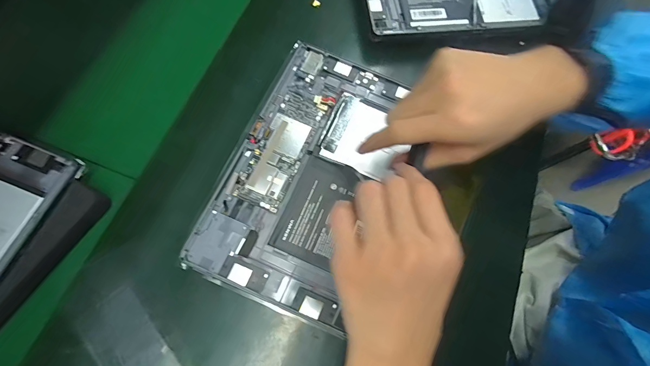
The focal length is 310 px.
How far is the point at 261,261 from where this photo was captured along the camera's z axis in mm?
274

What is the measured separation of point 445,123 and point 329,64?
6.89 inches

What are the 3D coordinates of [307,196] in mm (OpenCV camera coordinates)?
(-16, 12, 294)

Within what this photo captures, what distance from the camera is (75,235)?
29.0 centimetres

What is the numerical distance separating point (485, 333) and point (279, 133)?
0.288 m

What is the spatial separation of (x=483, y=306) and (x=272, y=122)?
285mm

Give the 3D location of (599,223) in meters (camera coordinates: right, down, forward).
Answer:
(0.361, 0.053, 0.411)

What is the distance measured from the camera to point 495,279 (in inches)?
12.65

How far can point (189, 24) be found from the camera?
509 mm

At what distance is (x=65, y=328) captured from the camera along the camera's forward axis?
0.882 feet

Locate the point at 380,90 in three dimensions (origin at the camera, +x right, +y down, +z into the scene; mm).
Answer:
(59, -99, 339)

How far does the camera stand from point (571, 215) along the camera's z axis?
42.4 centimetres

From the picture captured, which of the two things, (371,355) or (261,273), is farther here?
(261,273)

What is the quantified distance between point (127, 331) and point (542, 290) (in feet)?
1.402

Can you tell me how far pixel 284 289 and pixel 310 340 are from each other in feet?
0.179

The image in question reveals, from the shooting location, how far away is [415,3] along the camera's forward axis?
1.248 feet

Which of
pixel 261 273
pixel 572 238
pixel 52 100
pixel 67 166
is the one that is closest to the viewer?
pixel 261 273

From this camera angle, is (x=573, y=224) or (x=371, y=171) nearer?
(x=371, y=171)

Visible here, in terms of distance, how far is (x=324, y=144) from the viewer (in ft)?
1.023

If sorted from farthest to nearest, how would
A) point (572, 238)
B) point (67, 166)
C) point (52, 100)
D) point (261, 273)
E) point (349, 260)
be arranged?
point (52, 100), point (572, 238), point (67, 166), point (261, 273), point (349, 260)

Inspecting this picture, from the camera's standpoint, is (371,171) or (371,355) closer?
(371,355)

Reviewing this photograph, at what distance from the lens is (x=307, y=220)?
286mm

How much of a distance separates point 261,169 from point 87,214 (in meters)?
0.170
